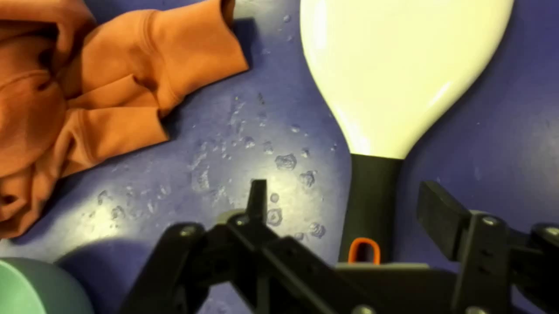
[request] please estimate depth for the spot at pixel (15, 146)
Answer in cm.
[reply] 27.2 centimetres
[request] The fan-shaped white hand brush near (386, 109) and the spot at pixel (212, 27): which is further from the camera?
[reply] the spot at pixel (212, 27)
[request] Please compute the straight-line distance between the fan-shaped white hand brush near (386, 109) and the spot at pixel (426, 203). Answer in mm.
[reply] 98 millimetres
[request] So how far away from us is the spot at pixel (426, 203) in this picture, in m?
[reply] 0.151 metres
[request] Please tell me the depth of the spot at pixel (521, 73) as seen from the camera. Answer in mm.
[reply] 233 millimetres
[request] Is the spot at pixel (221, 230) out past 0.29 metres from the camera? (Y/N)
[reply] N
